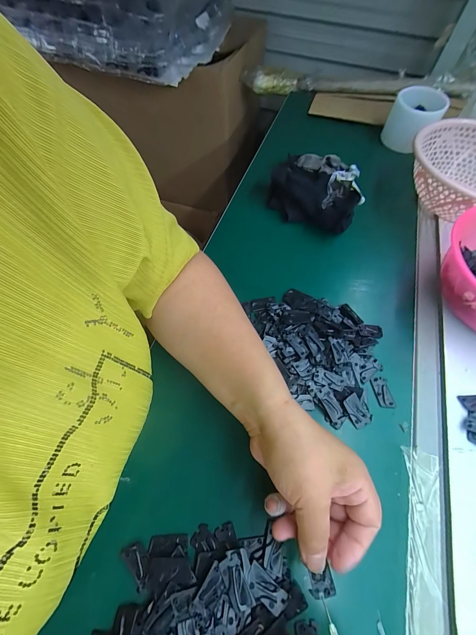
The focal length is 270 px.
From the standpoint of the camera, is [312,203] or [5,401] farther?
[312,203]

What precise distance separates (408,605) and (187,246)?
1.201ft

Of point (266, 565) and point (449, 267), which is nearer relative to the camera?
point (266, 565)

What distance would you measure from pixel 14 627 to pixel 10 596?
2.1cm

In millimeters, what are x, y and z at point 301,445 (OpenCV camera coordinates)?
(46, 93, 195)

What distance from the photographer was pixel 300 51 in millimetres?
775

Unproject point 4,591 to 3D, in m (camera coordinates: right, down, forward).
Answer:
(-0.122, 0.143, 0.141)

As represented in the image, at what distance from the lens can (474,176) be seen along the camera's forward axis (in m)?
0.451

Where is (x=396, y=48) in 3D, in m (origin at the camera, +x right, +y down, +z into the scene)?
(0.405, -0.688, 0.688)

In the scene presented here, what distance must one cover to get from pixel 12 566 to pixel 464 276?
436mm

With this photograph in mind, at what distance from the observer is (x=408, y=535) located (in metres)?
0.240

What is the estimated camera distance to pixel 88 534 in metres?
0.187

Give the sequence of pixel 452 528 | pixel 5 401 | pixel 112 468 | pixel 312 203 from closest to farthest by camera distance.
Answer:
pixel 5 401 < pixel 112 468 < pixel 452 528 < pixel 312 203

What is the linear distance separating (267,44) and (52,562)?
114.1cm

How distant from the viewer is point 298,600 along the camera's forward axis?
0.710 ft

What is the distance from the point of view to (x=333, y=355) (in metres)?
0.308

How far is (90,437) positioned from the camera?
0.576ft

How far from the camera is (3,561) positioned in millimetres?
143

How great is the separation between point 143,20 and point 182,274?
560 millimetres

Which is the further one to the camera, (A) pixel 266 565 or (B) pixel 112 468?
(A) pixel 266 565

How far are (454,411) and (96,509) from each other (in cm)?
34.7

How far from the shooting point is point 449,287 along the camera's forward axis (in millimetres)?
321

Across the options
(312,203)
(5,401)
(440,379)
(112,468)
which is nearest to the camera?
(5,401)
